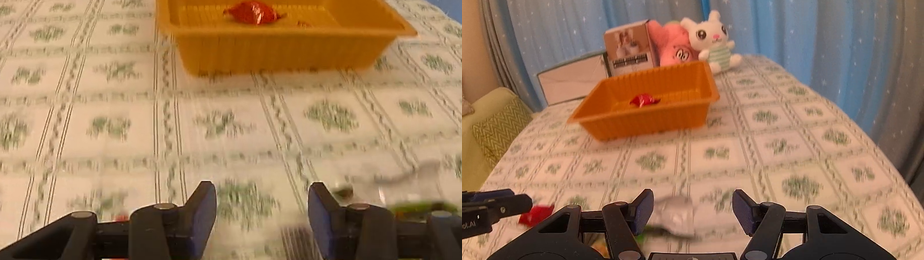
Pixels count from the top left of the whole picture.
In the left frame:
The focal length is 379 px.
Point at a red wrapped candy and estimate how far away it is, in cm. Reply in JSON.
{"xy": [251, 13], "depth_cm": 44.9}
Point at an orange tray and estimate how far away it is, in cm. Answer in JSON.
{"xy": [274, 59], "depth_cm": 37.9}
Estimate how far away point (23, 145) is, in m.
0.270
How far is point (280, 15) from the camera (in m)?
0.471
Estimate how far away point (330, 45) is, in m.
0.378
